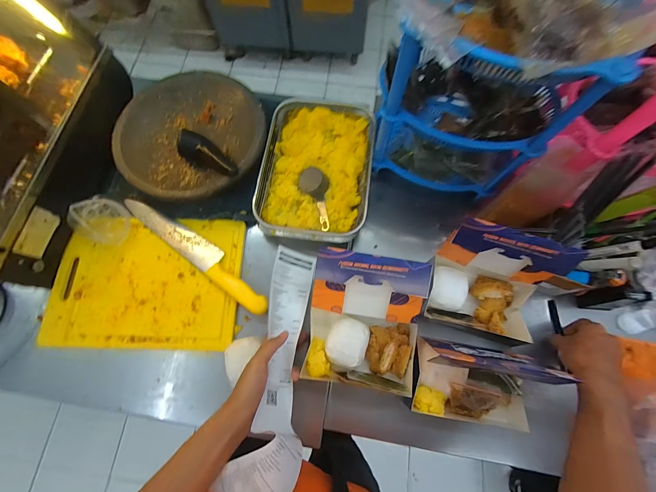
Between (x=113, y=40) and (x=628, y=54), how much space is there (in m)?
2.070

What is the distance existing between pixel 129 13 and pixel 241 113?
70.11 inches

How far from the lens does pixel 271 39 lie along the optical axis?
4.873 feet

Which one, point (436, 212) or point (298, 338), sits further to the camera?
point (436, 212)

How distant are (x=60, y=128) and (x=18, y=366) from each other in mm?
450

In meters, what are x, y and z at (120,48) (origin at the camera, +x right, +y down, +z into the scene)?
(-1.074, -1.019, 1.515)

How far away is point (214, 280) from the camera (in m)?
0.544

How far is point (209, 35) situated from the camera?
4.911ft

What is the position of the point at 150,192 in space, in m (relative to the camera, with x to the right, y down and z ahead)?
(-0.321, -0.097, 0.531)

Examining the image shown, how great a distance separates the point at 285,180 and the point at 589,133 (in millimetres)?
480

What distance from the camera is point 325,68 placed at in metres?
1.642

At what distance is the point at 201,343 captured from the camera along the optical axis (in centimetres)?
52.1

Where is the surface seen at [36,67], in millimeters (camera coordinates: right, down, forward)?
(-476, -291, 478)

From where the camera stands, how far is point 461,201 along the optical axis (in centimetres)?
60.0

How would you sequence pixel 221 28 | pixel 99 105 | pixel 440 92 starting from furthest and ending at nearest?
pixel 221 28 > pixel 99 105 > pixel 440 92

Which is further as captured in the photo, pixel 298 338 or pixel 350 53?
pixel 350 53

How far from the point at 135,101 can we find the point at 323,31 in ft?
4.041

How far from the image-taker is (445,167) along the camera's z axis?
0.594 metres

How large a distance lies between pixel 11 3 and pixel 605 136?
0.847m

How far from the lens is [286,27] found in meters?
1.417

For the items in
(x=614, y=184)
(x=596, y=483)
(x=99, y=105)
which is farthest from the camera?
(x=99, y=105)

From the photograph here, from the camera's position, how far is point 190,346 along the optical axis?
1.699 feet

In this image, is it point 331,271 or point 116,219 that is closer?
point 331,271
